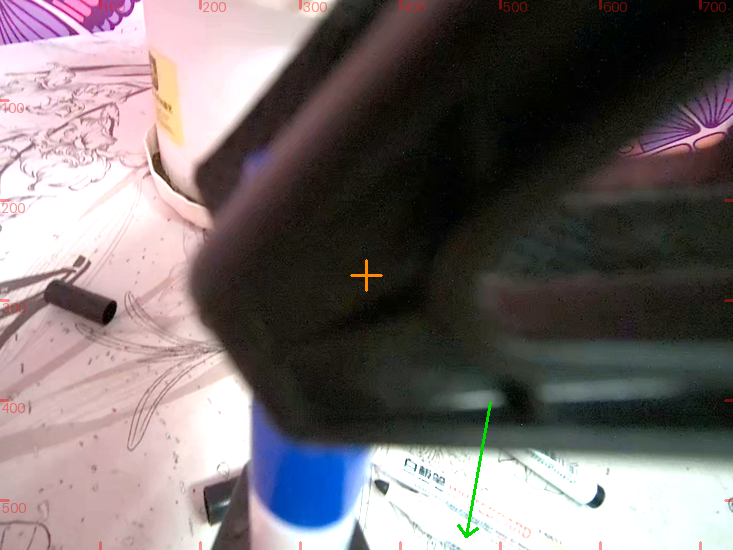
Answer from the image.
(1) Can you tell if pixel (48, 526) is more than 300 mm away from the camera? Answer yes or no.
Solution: no
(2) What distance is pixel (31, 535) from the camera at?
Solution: Maybe 113 mm.
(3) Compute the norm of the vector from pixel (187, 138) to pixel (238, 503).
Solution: I'd say 212 mm.
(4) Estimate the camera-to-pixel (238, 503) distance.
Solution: Close to 74 mm.
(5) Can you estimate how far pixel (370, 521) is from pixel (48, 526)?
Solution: Estimated: 134 mm.
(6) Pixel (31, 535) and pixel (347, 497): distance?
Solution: Roughly 151 mm.
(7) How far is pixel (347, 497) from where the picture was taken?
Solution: Its depth is about 51 mm.
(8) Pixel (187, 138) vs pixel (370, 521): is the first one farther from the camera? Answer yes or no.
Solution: yes
